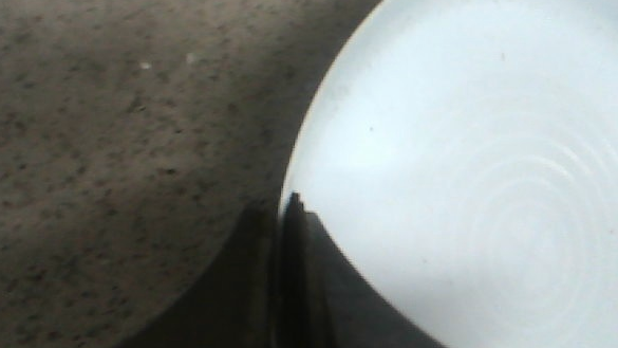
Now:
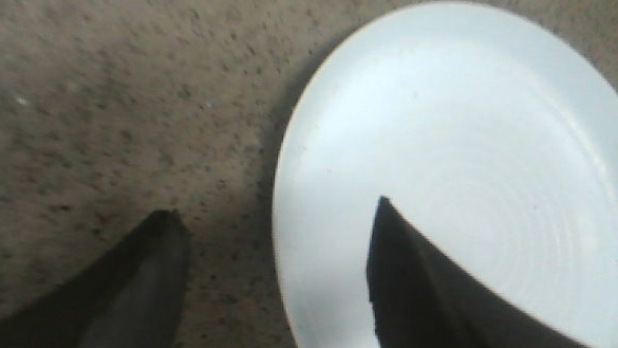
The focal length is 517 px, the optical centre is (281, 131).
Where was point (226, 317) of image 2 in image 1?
hidden
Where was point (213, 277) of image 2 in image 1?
hidden
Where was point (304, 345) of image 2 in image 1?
hidden
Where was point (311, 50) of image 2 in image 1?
hidden
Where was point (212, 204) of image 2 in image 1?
hidden
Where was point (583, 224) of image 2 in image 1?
out of view
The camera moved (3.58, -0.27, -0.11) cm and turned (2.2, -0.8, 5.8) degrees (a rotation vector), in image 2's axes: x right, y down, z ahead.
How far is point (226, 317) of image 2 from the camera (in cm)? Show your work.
Match in image 1: hidden, so can't triangulate
Estimated depth ≈ 17.5 cm
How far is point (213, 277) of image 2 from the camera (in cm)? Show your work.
Match in image 1: hidden, so can't triangulate
Estimated depth ≈ 17.8 cm
